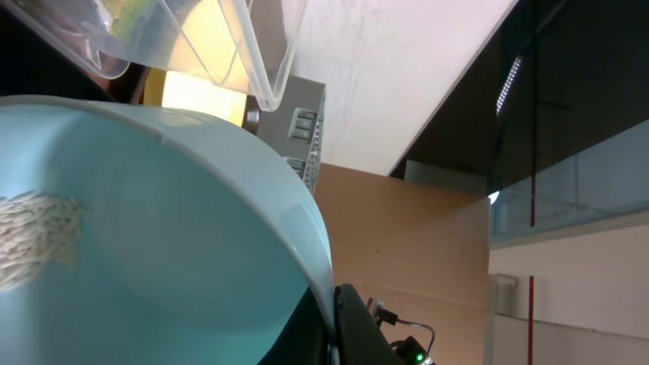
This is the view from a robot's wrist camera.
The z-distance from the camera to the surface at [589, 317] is 2.24 meters.
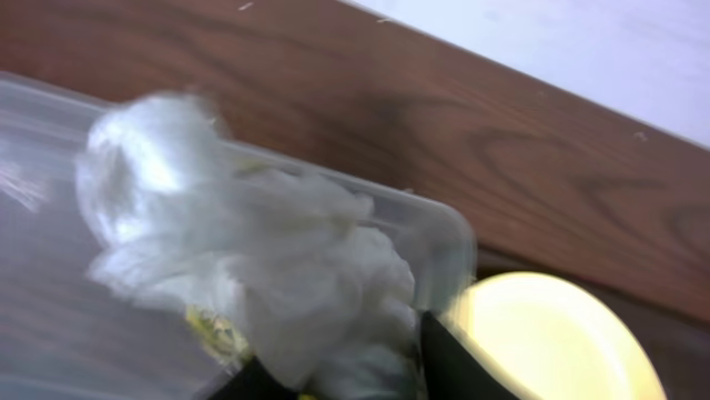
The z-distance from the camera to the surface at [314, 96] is 0.30 meters.
